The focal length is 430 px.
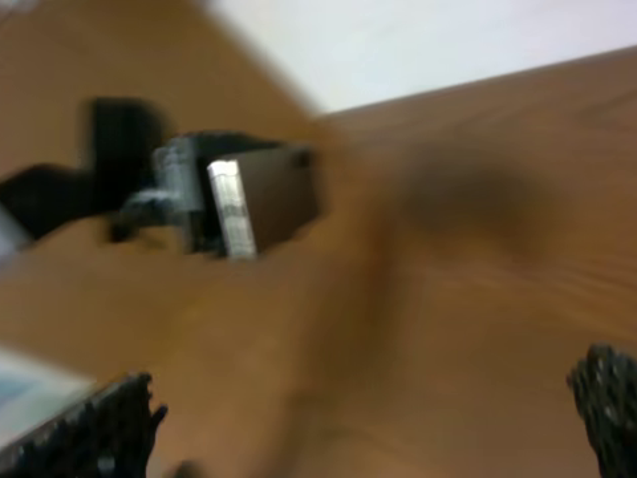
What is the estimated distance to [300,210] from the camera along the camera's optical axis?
397mm

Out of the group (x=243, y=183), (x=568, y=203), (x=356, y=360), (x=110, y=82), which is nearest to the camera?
(x=243, y=183)

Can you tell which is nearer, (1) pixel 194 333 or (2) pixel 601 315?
(2) pixel 601 315

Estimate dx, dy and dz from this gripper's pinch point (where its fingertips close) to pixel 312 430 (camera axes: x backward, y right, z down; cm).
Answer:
(-41.6, -1.2, 19.2)

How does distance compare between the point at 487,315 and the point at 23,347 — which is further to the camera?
the point at 23,347

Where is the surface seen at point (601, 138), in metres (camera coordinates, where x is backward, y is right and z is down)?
(-0.437, 0.303, -0.107)

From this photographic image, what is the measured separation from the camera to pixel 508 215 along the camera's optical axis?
1.552ft

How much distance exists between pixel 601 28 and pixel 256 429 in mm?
661

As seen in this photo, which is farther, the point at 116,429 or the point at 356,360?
the point at 356,360

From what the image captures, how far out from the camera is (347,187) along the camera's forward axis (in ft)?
2.54

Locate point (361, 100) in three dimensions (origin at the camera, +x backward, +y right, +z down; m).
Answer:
(-0.903, 0.093, -0.293)

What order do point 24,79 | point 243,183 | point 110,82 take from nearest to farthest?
point 243,183 → point 24,79 → point 110,82

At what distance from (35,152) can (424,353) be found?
75.8 centimetres

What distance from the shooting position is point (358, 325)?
553mm

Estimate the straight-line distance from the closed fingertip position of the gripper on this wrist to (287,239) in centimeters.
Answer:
28.1

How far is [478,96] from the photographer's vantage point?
638 mm

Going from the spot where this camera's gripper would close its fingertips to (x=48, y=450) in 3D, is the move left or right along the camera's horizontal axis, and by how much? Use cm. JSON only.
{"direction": "left", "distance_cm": 5.0}

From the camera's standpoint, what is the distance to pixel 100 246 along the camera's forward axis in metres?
0.88

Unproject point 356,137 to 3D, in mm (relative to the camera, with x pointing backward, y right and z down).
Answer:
(-862, 78, -204)

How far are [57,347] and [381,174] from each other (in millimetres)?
711

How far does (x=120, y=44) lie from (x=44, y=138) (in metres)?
0.23

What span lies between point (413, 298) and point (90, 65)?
730 millimetres

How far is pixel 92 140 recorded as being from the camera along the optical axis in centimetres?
41.3

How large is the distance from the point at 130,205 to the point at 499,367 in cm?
37.3

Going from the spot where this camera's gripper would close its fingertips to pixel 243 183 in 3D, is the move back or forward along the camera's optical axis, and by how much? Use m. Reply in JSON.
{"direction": "forward", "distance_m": 0.219}

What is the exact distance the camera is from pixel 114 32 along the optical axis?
0.83m

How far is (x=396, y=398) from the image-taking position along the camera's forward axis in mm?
450
